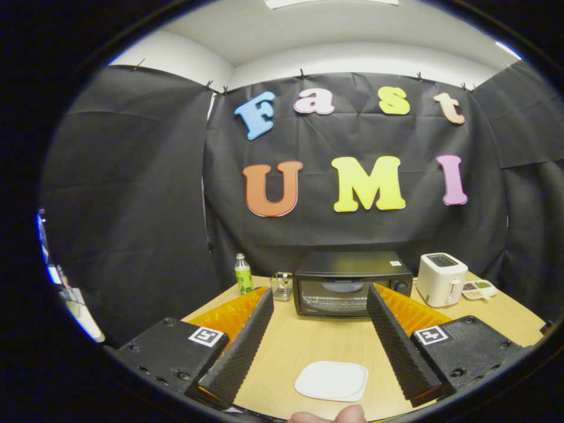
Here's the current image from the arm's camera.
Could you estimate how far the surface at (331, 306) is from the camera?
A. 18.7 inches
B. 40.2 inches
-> A
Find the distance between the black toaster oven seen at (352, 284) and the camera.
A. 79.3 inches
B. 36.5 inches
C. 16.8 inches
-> C
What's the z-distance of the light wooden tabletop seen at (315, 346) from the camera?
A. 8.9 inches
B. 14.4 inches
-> B
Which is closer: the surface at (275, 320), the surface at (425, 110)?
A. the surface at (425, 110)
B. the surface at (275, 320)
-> B
